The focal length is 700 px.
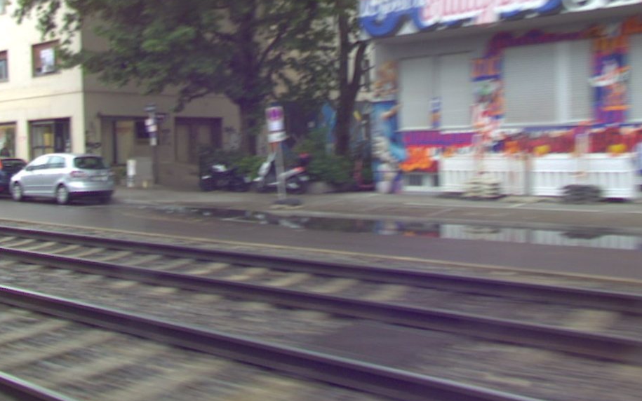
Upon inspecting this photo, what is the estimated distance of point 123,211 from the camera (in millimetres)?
20900

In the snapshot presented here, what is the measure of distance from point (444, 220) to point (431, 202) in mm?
3581

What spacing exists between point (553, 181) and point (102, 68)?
14.5 meters

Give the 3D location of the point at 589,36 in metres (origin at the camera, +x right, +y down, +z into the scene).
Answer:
(6.35, -3.83, 17.30)

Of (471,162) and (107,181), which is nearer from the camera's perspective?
(471,162)

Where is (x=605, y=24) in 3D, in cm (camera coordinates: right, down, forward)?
(664, -405, 1711)

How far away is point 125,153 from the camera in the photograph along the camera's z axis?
31.7 m

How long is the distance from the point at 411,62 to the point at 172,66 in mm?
7138

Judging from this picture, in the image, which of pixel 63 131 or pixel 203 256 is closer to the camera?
pixel 203 256

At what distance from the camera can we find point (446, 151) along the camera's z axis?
1964cm

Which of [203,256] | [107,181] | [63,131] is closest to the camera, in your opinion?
[203,256]

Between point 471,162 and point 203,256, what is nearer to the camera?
point 203,256

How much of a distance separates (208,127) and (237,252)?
85.7 feet

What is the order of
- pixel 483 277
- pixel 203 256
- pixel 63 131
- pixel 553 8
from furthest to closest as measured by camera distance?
1. pixel 63 131
2. pixel 553 8
3. pixel 203 256
4. pixel 483 277

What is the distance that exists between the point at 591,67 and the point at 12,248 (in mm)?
13746

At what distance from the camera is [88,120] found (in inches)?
1148

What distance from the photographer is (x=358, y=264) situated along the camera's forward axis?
899 cm

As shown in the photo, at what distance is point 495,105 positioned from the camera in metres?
18.7

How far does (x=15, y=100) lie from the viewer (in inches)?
1253

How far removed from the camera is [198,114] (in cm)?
3467

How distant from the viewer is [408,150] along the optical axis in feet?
66.6

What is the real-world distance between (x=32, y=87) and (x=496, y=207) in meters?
22.7

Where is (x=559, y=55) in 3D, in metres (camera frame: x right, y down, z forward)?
(5.84, -3.52, 17.92)
